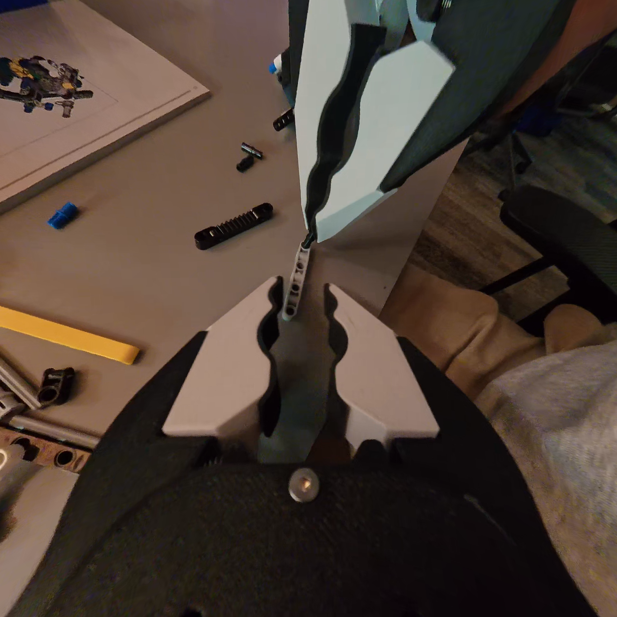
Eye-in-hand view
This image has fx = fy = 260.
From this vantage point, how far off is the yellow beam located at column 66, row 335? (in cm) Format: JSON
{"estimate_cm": 12}
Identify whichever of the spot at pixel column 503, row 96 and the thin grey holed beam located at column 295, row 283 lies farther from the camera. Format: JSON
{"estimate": "thin grey holed beam located at column 295, row 283"}
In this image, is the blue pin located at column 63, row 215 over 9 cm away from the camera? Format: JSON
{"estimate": true}
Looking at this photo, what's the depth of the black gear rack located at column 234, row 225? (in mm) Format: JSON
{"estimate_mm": 162}
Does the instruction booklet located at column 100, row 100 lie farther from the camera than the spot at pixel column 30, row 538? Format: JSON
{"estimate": true}
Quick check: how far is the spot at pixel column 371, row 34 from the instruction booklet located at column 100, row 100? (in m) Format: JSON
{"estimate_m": 0.19}
